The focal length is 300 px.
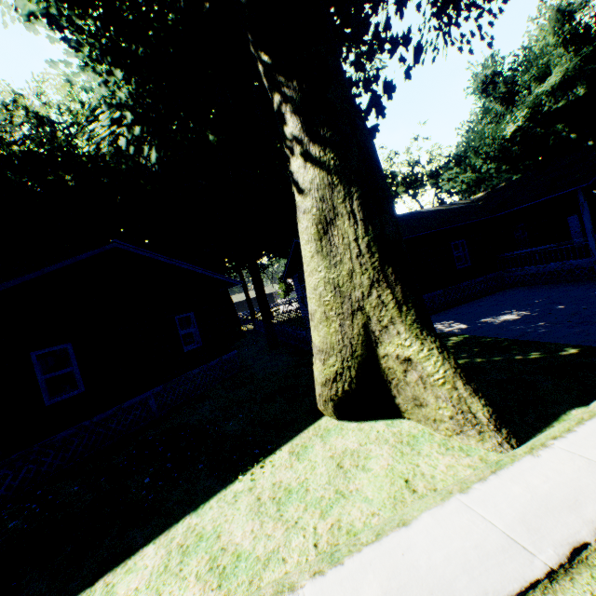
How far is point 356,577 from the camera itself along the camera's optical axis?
3242 mm

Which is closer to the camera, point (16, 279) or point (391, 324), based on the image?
point (391, 324)

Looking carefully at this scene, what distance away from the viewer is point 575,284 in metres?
14.3

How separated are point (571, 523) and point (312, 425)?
4.87 m

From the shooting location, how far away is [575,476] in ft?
12.3

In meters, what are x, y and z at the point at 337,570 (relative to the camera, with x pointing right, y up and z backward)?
(0.45, -3.09, -3.38)

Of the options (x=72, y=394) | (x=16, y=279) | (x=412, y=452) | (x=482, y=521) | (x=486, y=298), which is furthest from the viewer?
(x=486, y=298)

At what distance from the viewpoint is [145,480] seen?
6.68 meters

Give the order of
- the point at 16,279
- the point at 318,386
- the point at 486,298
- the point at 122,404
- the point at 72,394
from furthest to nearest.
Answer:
1. the point at 486,298
2. the point at 122,404
3. the point at 72,394
4. the point at 16,279
5. the point at 318,386

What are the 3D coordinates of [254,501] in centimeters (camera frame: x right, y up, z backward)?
(-74, -346, -507)

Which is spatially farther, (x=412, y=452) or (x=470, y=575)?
(x=412, y=452)

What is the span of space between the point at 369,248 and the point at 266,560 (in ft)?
18.3

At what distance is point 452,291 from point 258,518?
1663 cm

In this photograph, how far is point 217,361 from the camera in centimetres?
1445

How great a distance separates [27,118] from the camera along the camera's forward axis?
15547 mm

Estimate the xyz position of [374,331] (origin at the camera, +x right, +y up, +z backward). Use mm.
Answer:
(1676, -721, -6500)

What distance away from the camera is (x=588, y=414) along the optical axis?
4805 millimetres

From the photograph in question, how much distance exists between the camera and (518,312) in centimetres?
1220

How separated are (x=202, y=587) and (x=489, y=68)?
60173 millimetres

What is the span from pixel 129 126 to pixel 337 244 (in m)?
11.8

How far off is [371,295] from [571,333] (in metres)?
6.63

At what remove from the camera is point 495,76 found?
141 feet

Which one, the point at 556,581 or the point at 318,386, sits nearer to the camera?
the point at 556,581
